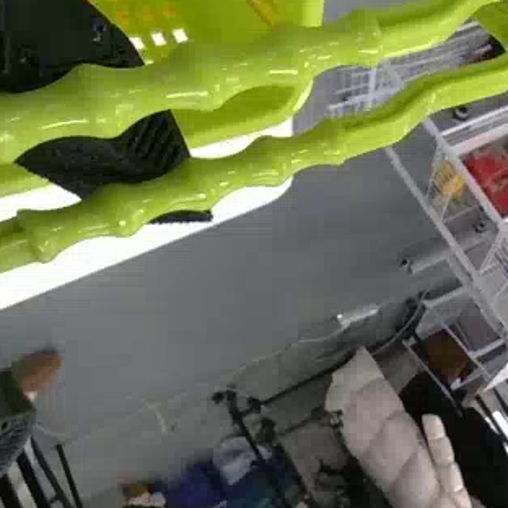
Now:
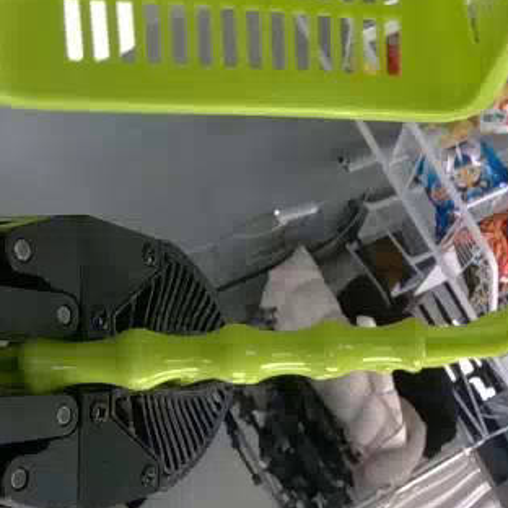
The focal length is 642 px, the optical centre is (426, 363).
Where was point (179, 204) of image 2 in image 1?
[250, 315]
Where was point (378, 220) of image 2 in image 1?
[435, 316]
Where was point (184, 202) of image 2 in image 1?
[255, 313]
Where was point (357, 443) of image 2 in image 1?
out of view
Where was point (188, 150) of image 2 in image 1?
[262, 265]
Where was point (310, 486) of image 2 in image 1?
out of view
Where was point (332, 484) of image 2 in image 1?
out of view
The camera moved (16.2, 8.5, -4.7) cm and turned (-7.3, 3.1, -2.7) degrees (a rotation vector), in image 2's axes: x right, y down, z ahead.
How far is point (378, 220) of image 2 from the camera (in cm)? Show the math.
In image 1: (435, 316)
Lens distortion: small
Without the rotation = (435, 316) rotated by (7.3, -3.1, 2.7) degrees = (404, 232)
Disparity in x = 404 − 378 = 26 px
Pixels from centre = 404 − 426 = -22 px
Depth = (focal length × move right − pixels from centre × move ahead) ÷ disparity = (642 × 16.2 − (-22) × (-4.7)) ÷ 26 = (10400.4 − 103.4) ÷ 26 = 10297 ÷ 26 = 396.0 cm
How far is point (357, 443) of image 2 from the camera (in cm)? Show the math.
In image 1: out of view, so can't triangulate
Depth by eye ≈ 355.5 cm
